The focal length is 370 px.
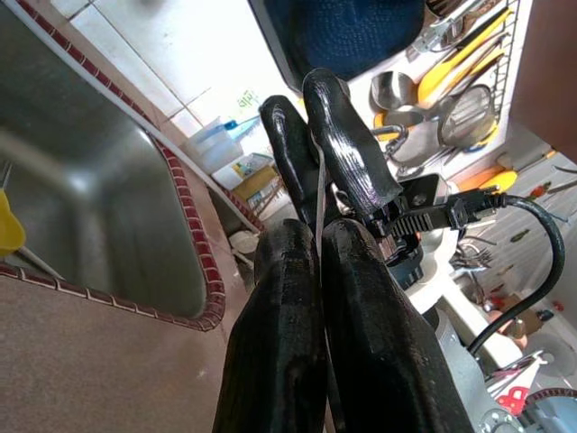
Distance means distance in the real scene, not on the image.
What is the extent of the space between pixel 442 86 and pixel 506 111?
1.065ft

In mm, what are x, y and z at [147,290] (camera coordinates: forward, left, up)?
(418, 168, -82)

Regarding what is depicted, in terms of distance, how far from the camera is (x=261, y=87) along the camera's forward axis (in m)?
0.63

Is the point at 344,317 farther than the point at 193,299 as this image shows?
No

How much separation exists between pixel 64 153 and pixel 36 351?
37.9 centimetres

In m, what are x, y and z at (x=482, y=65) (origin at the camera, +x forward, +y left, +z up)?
(0.768, -0.404, 0.328)

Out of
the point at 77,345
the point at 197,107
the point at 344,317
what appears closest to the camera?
the point at 344,317

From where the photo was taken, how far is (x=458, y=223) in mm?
157

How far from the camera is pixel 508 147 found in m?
1.14

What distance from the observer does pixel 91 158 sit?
0.48m

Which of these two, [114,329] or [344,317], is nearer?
[344,317]

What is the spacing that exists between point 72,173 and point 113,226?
9.0cm

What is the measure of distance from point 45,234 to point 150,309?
0.824ft

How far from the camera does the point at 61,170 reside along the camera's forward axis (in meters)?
0.47

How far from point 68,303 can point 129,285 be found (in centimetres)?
24.7

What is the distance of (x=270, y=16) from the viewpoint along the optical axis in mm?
518

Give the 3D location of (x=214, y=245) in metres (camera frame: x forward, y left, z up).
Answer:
(0.463, 0.101, -0.034)

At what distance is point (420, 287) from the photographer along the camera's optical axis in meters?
0.16

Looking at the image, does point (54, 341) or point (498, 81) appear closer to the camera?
point (54, 341)

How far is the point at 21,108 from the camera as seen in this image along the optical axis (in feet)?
1.33

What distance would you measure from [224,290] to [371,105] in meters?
0.51

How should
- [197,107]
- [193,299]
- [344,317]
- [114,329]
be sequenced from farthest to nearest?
[197,107] > [193,299] > [114,329] > [344,317]

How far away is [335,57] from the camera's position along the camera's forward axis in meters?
0.59
